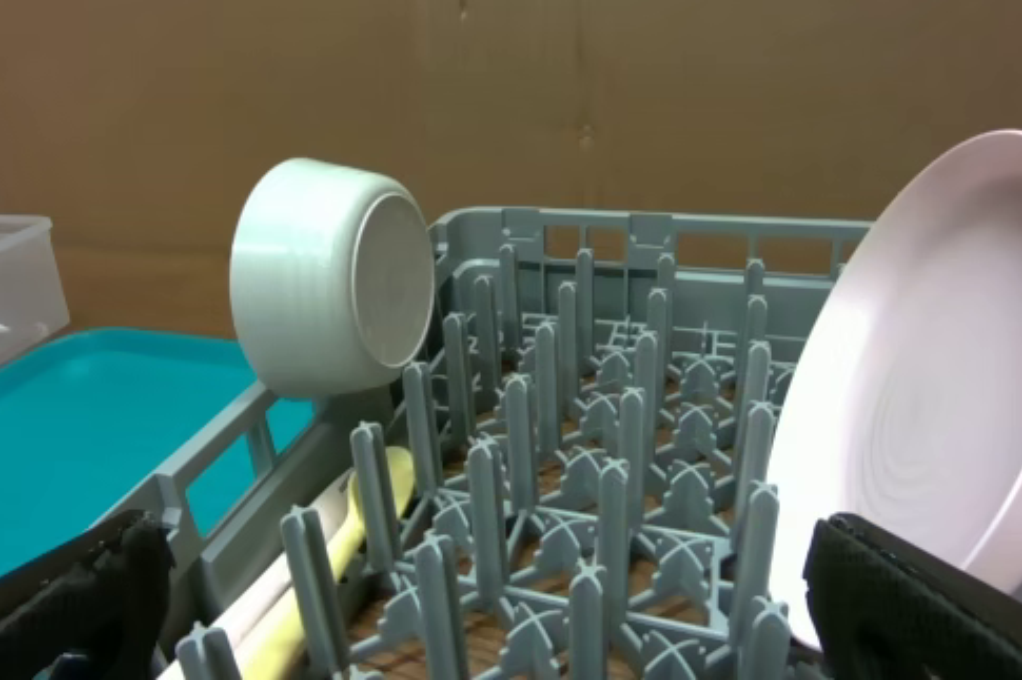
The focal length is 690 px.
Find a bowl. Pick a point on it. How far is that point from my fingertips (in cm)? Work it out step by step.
Where the fingertips would meet: at (485, 548), depth ≈ 9.5 cm
Bowl: at (331, 249), depth ≈ 28.1 cm
Ahead = object depth - fingertip depth = 28.1 - 9.5 = 18.6 cm
Right of the fingertips ≈ -6.3 cm
Down from the fingertips ≈ -5.5 cm
Straight-line distance = √(ahead² + right² + down²) = √(18.6² + (-6.3)² + (-5.5)²) = 20.4 cm
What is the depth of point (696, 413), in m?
0.38
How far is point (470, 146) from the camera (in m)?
0.63
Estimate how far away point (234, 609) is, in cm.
27.4
